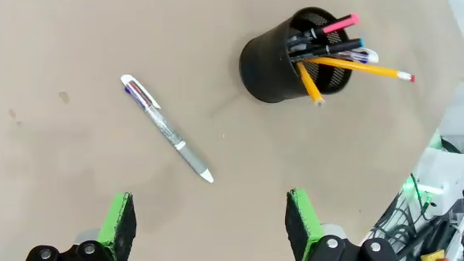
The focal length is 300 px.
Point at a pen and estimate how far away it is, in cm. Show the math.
Pixel: (134, 87)
Edges: (123, 75), (213, 180)
Size in the image = √((213 − 123)² + (180 − 75)²) = 138 px
Actual size ≈ 14.0 cm
Depth = focal length × actual size / size in the image = 300 × 14.0 / 138 = 30.4 cm
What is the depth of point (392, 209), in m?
0.587
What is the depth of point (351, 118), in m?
0.374
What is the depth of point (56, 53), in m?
0.267
